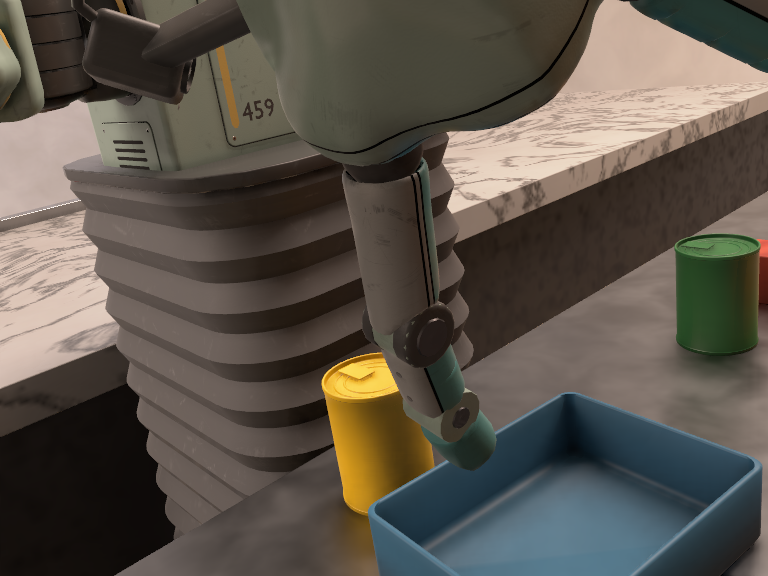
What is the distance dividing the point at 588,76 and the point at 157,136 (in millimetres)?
4078

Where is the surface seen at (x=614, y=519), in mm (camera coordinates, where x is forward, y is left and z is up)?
(440, -140, -141)

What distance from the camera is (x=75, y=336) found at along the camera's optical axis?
1012 millimetres

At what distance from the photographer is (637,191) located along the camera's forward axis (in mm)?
1928

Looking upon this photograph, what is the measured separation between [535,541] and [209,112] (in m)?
0.444

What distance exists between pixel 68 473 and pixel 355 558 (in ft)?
2.355

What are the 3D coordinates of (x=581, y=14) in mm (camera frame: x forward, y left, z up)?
(129, -35, 49)

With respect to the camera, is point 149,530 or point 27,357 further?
point 149,530

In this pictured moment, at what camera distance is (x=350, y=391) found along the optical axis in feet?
1.547

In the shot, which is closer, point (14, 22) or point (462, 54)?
point (462, 54)

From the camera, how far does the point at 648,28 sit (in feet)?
12.889

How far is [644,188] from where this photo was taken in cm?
195.0

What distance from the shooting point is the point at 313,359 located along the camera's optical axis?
0.649 metres

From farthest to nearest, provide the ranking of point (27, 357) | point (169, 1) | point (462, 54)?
1. point (27, 357)
2. point (169, 1)
3. point (462, 54)

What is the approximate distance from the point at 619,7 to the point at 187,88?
431.3 cm

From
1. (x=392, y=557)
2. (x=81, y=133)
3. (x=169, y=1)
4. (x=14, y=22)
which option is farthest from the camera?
(x=81, y=133)

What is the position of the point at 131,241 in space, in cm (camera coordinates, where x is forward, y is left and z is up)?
(70.6, 24.7, 4.5)

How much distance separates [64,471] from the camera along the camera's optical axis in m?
1.012

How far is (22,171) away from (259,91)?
649.5 centimetres

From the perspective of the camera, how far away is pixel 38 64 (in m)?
0.552

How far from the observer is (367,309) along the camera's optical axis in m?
0.186

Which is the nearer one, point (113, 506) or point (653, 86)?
point (113, 506)

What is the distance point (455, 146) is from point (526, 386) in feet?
5.123
